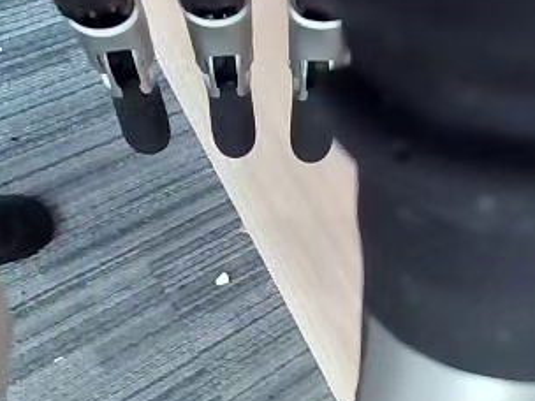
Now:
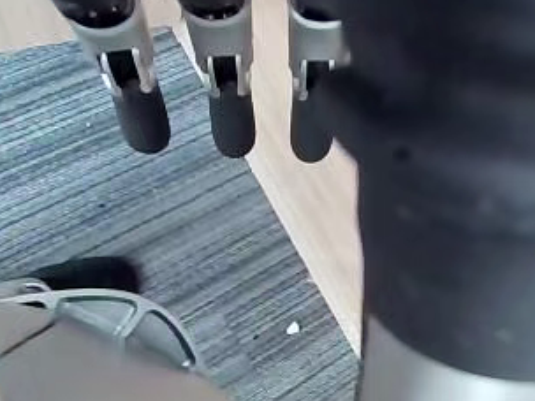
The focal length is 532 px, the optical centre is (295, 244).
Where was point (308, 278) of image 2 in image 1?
[241, 229]
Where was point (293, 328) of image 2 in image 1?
[222, 278]
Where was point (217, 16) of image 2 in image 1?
on the gripper
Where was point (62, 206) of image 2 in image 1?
out of view
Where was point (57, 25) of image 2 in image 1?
out of view
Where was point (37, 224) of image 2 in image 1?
out of view
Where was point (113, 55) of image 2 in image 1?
on the gripper
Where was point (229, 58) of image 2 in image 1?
on the gripper
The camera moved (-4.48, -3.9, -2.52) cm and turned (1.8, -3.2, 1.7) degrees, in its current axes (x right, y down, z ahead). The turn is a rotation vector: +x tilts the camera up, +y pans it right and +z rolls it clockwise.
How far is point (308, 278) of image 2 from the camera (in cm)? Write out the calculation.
Same point in image 1: (241, 229)
Lens distortion: small
Corrected for the turn = (241, 229) rotated by (-1.8, 3.2, -1.7) degrees = (271, 247)
Disparity in x = 271 - 308 = -37 px
Pixels from centre = 271 - 295 = -24 px
Depth = (focal length * move right - pixels from centre * move ahead) / disparity = (532 * (-4.48) - (-24) * (-2.52)) / (-37) = (-2383.36 - 60.48) / (-37) = -2443.84 / (-37) = 66.0 cm
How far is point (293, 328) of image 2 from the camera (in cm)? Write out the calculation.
Same point in image 1: (222, 278)
Lens distortion: small
Corrected for the turn = (222, 278) rotated by (-1.8, 3.2, -1.7) degrees = (253, 296)
Disparity in x = 253 - 293 = -40 px
Pixels from centre = 253 - 295 = -42 px
Depth = (focal length * move right - pixels from centre * move ahead) / disparity = (532 * (-4.48) - (-42) * (-2.52)) / (-40) = (-2383.36 - 105.84) / (-40) = -2489.2 / (-40) = 62.2 cm
